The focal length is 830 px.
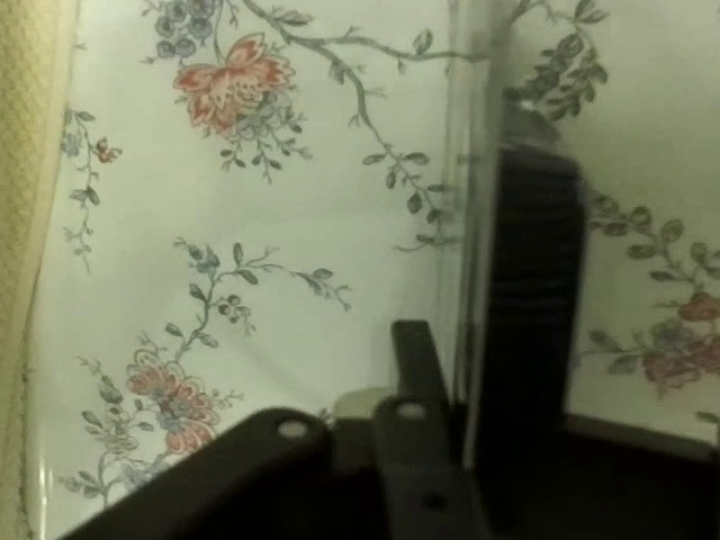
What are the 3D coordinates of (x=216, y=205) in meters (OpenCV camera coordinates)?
(-0.047, -0.021, 0.264)

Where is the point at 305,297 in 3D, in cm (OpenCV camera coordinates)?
(-1.8, 0.9, 26.5)

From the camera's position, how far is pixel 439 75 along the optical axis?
0.740ft

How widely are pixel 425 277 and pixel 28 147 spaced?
0.142m

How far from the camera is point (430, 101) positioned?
9.00 inches

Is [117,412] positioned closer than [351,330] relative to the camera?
No

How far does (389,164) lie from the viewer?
239 millimetres

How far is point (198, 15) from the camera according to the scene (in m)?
0.244

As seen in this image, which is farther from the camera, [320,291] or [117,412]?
[117,412]

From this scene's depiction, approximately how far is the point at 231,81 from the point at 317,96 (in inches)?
1.12

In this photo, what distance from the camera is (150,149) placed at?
10.43 inches

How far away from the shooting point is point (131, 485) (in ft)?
1.043

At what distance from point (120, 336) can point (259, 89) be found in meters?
0.109

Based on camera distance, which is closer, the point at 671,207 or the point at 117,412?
the point at 671,207

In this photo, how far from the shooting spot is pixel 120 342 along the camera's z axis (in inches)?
11.67

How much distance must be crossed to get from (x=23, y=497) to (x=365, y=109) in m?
0.225

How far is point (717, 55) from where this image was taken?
0.662 feet

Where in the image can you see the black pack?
[533,270]
